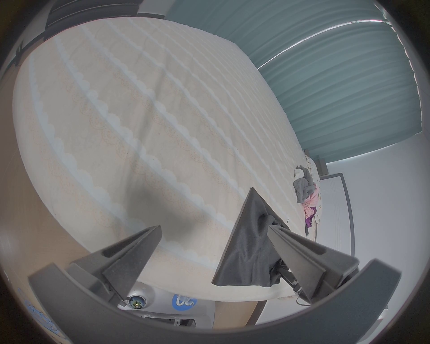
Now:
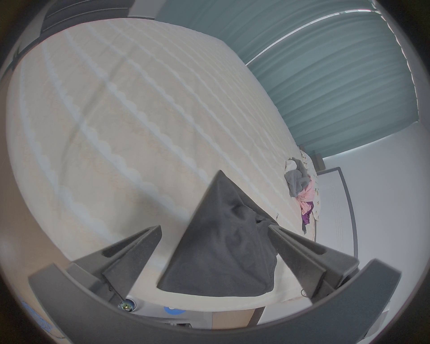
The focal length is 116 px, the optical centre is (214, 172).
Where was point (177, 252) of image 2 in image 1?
[229, 256]
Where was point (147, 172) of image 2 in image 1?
[206, 196]
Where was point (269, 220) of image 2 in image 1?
[283, 225]
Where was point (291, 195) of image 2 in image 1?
[298, 202]
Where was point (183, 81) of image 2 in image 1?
[218, 100]
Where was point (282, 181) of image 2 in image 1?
[291, 189]
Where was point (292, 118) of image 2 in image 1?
[299, 124]
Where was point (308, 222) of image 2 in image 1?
[310, 225]
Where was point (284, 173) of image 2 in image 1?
[293, 181]
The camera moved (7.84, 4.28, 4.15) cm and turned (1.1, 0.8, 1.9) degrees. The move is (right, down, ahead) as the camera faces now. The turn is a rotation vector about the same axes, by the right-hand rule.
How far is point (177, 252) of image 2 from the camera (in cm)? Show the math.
Match in image 1: (229, 256)
Lens distortion: too large to triangulate
Estimated depth: about 13.5 cm
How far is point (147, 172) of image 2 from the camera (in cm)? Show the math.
Match in image 1: (206, 196)
Lens distortion: too large to triangulate
Estimated depth: about 14.6 cm
